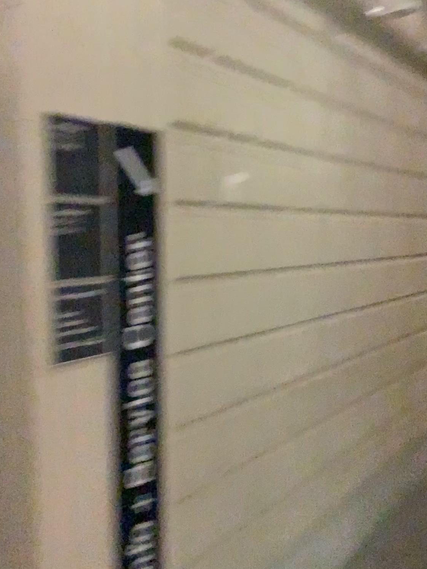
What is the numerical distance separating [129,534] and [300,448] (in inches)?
54.9

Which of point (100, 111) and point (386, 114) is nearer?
point (100, 111)

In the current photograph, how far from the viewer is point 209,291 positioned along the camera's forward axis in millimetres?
2354

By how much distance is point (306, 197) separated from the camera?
2.96 meters

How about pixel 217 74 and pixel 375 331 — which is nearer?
pixel 217 74

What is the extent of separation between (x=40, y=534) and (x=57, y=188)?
2.94 feet

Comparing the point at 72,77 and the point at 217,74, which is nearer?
the point at 72,77

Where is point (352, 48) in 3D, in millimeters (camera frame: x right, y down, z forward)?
(740, -1257, 3263)

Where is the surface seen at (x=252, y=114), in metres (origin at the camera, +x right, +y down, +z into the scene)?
(0.16, -0.71, 2.55)

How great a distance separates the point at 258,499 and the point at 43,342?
62.5 inches

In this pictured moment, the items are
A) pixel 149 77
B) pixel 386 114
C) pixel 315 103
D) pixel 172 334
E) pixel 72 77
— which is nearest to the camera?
pixel 72 77

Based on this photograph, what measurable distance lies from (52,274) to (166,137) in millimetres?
640

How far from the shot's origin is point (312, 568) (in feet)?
10.5

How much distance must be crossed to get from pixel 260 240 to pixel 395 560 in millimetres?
2196

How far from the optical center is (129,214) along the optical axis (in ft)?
5.76

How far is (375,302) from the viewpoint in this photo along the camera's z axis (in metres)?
3.71

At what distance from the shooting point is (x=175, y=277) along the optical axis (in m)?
2.17

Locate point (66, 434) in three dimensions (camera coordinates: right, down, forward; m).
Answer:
(-0.39, 0.40, 1.62)

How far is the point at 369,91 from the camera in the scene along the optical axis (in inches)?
137

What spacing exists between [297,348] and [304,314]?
0.17 metres

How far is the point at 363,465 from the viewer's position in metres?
3.75

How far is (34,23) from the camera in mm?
1478

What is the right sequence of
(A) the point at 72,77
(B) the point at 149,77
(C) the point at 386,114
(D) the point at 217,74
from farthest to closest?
(C) the point at 386,114 → (D) the point at 217,74 → (B) the point at 149,77 → (A) the point at 72,77
